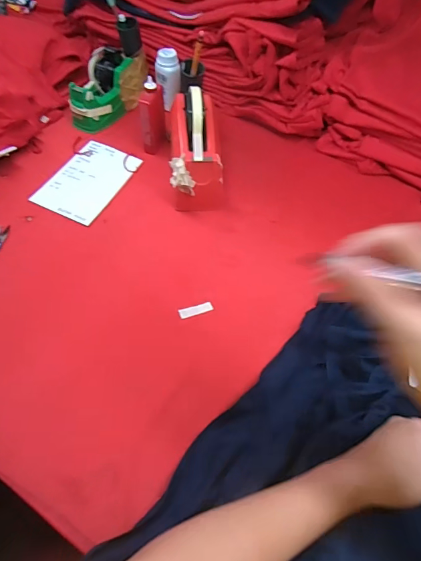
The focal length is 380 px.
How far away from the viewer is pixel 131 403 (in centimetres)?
45.0

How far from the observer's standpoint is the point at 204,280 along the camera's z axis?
53.3cm

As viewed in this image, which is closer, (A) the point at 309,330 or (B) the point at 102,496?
(B) the point at 102,496

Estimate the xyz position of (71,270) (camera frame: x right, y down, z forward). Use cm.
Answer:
(-19.9, -1.5, 54.3)

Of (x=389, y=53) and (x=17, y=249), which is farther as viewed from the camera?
(x=389, y=53)

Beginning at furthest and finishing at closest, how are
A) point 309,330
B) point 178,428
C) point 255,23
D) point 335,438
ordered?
point 255,23 → point 309,330 → point 178,428 → point 335,438

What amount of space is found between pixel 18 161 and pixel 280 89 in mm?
460

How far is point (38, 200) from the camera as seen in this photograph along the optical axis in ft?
1.943

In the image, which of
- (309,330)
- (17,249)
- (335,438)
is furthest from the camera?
(17,249)

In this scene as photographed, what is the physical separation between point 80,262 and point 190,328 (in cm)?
19.2

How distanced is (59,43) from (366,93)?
0.585 meters

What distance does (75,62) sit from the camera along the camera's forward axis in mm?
754

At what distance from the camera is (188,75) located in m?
0.607

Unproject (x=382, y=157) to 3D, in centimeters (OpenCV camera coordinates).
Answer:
(29.5, -21.0, 65.0)

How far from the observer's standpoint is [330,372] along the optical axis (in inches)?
16.70

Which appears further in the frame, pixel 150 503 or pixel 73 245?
pixel 73 245

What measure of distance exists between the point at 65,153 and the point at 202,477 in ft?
1.811

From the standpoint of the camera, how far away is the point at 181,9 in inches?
27.57

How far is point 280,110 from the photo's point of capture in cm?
68.0

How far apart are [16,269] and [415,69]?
69.2 centimetres

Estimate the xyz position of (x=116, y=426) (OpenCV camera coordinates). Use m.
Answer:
(-0.107, 0.167, 0.433)

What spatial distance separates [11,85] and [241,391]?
0.629 m

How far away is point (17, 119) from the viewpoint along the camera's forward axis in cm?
59.7
